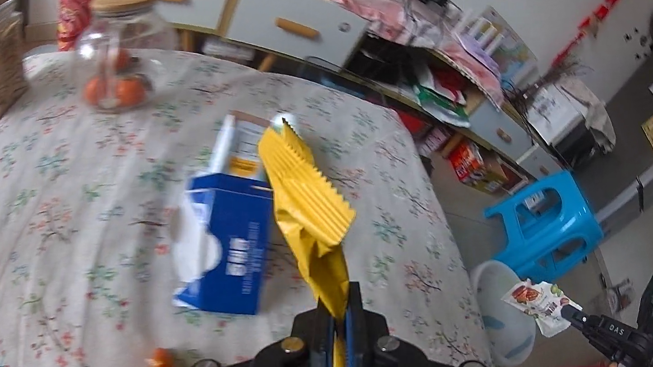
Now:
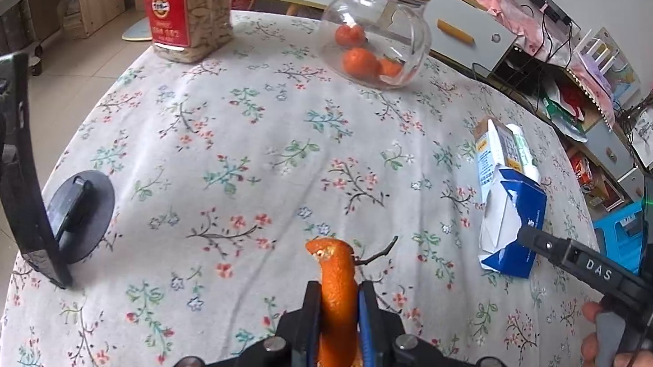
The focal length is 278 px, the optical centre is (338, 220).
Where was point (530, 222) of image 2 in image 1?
[238, 242]
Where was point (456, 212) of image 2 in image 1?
[150, 238]
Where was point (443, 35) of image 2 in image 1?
[284, 34]
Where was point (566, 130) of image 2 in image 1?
[442, 115]
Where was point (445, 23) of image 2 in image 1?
[285, 20]
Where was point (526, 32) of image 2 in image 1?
[382, 17]
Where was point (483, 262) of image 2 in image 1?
[177, 297]
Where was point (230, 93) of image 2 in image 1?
[1, 150]
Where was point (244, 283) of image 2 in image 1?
out of view
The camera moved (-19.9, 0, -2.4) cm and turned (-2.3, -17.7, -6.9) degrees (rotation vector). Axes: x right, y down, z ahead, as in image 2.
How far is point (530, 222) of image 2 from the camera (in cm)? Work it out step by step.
In image 1: (238, 242)
Lens distortion: too large to triangulate
Depth ~ 22.4 cm
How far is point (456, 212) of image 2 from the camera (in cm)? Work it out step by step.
In image 1: (150, 238)
Lens distortion: too large to triangulate
Depth ~ 24.7 cm
